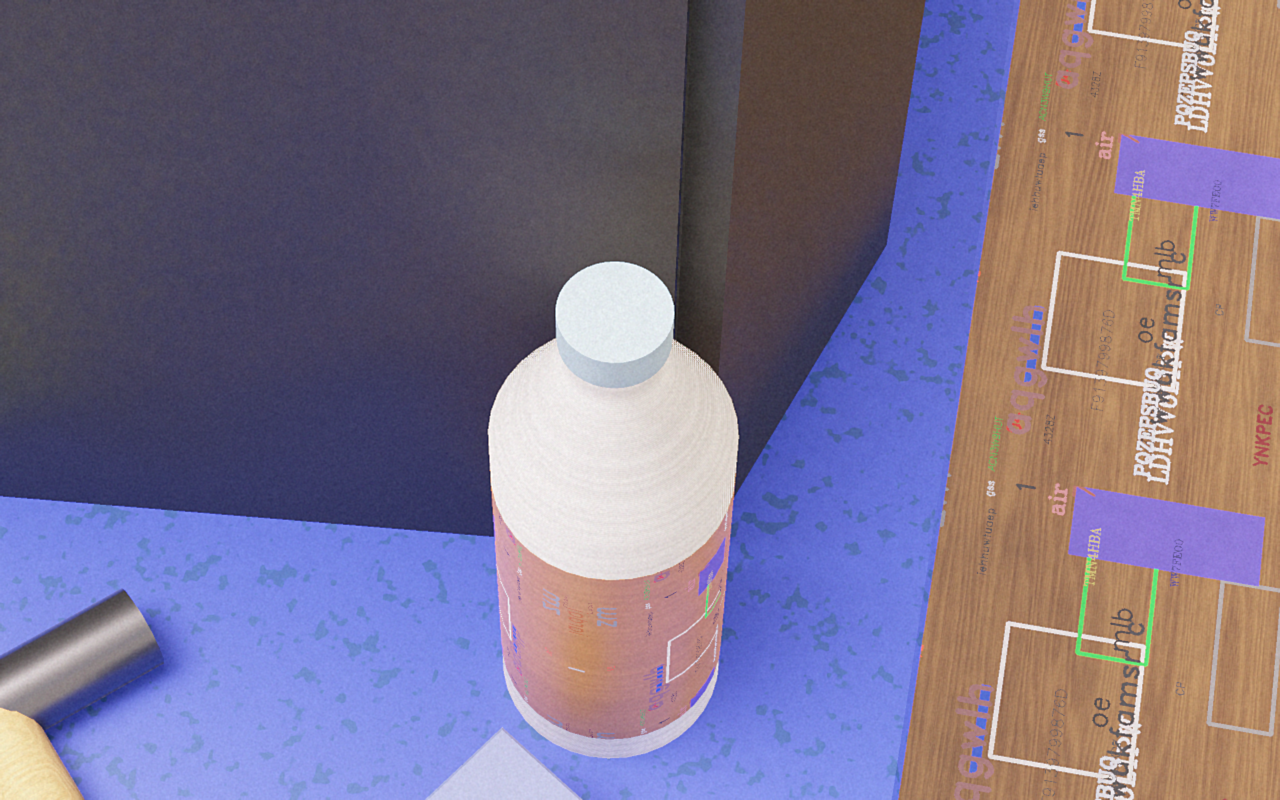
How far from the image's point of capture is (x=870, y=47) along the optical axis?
0.845m

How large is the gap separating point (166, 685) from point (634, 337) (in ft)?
0.837

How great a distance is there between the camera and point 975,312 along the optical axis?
1.881 m

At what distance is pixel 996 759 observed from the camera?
1729 millimetres

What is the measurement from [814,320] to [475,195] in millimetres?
199

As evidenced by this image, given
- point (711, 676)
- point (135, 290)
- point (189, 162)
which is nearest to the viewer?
point (189, 162)

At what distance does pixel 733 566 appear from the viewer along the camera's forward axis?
946mm

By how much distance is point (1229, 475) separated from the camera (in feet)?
5.987

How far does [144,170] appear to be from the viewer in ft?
2.560

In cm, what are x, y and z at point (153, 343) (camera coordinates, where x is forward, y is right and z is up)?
(86.0, -14.2, 1.7)

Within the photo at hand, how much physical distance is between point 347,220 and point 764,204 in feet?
0.376

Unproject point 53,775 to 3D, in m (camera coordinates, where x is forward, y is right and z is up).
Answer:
(0.882, -0.176, -0.113)

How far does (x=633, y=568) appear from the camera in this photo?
799mm

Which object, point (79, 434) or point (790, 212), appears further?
point (79, 434)

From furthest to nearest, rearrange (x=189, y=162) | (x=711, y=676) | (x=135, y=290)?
(x=711, y=676) > (x=135, y=290) > (x=189, y=162)

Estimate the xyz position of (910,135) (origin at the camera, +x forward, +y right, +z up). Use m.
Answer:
(1.030, 0.095, 0.093)

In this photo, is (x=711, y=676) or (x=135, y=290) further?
(x=711, y=676)

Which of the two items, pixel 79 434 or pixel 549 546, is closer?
pixel 549 546

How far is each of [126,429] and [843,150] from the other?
0.237 meters

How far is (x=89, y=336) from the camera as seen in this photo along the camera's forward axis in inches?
33.84

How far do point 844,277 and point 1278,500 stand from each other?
92.2cm

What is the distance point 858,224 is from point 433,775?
22.1cm

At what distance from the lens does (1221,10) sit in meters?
2.003
